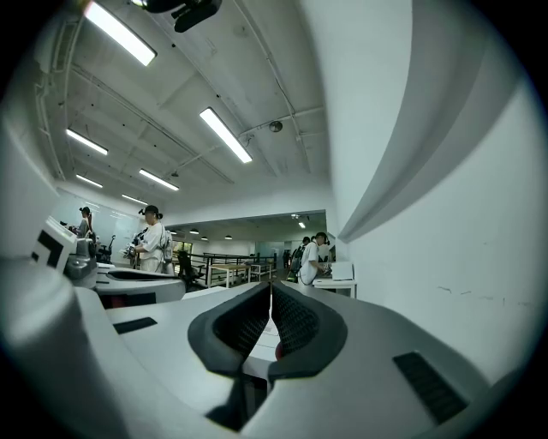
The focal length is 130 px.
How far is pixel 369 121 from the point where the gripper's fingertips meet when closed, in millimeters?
692

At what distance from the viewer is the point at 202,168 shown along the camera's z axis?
3352 millimetres

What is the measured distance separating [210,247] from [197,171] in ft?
10.100

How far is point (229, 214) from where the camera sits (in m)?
3.624

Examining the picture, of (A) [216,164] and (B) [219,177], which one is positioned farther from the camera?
(B) [219,177]

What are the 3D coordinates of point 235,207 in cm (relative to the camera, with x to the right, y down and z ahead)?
(-104.8, -28.4, 361.5)

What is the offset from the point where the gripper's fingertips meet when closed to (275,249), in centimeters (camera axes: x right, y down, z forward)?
(11.3, 118.9, 480.8)

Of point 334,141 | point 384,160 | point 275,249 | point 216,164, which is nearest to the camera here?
point 384,160

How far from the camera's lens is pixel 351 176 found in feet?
2.994

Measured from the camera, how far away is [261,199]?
3353 mm

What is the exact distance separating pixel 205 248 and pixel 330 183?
521.7 cm

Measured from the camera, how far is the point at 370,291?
36.92 inches

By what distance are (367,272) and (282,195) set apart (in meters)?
2.448

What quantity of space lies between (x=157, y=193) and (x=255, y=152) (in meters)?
5.604

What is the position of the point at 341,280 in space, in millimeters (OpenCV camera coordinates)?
(1002, 931, 1649)

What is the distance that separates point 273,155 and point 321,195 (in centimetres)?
136.2

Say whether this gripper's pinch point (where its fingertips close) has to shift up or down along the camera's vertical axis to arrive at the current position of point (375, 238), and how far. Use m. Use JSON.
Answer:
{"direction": "down", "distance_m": 0.126}

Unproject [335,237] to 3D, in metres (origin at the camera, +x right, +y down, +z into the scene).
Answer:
(1.257, 0.403, 2.432)

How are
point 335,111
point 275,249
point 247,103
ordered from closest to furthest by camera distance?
point 335,111, point 247,103, point 275,249

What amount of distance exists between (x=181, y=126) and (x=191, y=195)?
10.272 feet

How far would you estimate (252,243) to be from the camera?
4.919 metres

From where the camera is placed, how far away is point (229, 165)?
3185 millimetres

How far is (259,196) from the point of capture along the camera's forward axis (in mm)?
3402

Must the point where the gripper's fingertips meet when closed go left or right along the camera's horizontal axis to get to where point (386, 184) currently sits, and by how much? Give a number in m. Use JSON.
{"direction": "right", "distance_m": 0.621}

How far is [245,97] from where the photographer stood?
1505mm

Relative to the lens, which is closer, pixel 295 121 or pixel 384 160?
pixel 384 160

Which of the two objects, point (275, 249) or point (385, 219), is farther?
point (275, 249)
